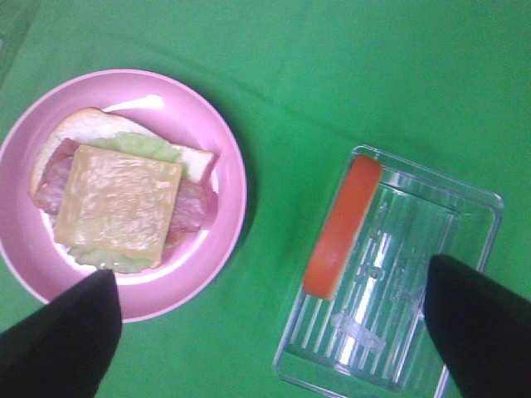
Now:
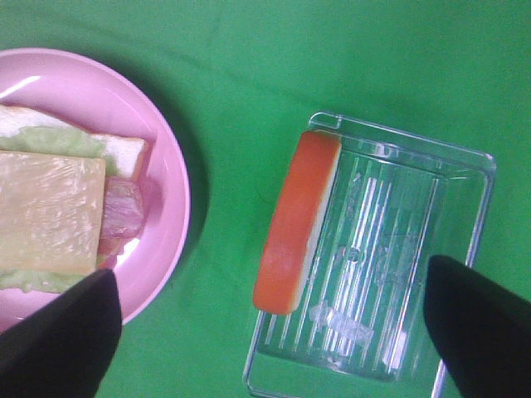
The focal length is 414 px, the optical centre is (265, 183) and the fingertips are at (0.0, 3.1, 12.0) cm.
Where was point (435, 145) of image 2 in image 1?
[453, 183]
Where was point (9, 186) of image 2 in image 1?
[101, 178]
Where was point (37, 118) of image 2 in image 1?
[130, 126]
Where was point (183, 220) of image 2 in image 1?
[237, 224]
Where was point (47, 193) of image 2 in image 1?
[131, 187]
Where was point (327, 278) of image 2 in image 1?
[350, 290]
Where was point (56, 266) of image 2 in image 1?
[128, 250]
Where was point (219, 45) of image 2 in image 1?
[281, 83]
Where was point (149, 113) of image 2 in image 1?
[221, 131]
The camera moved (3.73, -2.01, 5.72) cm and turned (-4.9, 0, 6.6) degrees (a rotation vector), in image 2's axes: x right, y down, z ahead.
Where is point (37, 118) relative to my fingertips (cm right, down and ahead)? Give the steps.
Match in image 1: (130, 126)
Lens distortion: small
Corrected for the turn = (130, 126) rotated by (4.9, 0, -6.6) degrees = (120, 106)
Disparity in x = 120 - 37 = 83 px
Pixels from centre = 120 - 265 = -145 px
Depth = (focal length * move right - pixels from centre * move ahead) / disparity = (414 * 3.73 - (-145) * 5.72) / 83 = (1544.22 - (-829.4)) / 83 = 2373.62 / 83 = 28.6 cm
Right of the camera ≈ -15.6 cm
Down from the camera ≈ -4.5 cm
Offset = (right, down, depth) - fingertips = (-15.6, -4.5, 28.6) - (0.0, 3.1, 12.0) = (-15.6, -7.6, 16.6) cm
Between the fingers? no
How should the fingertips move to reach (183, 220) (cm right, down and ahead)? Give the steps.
Match in image 1: (237, 224)
Lens distortion: small
Corrected for the turn = (237, 224) rotated by (4.9, 0, -6.6) degrees = (240, 191)
Disparity in x = 240 - 183 = 57 px
Pixels from centre = 240 - 265 = -25 px
Depth = (focal length * move right - pixels from centre * move ahead) / disparity = (414 * 3.73 - (-25) * 5.72) / 57 = (1544.22 - (-143)) / 57 = 1687.22 / 57 = 29.6 cm
Right of the camera = (x - centre x) * depth / focal length = (183 - 265) * 29.6 / 414 = -5.9 cm
Down from the camera = (y - centre y) * depth / focal length = (220 - 183) * 29.6 / 414 = 2.6 cm
Offset = (right, down, depth) - fingertips = (-5.9, 2.6, 29.6) - (0.0, 3.1, 12.0) = (-5.9, -0.5, 17.6) cm
Between the fingers? no
